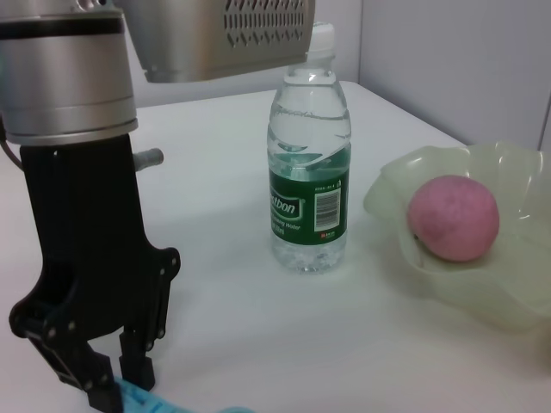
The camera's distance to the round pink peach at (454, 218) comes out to 14.8 inches.
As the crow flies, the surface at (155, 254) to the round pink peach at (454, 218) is 8.6 inches.
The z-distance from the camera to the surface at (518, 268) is 15.6 inches.
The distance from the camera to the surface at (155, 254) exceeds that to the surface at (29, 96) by 2.3 inches.
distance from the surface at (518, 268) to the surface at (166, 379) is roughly 10.5 inches
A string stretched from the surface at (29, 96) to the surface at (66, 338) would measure 4.2 inches.
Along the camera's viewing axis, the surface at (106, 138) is 9.0 inches out.
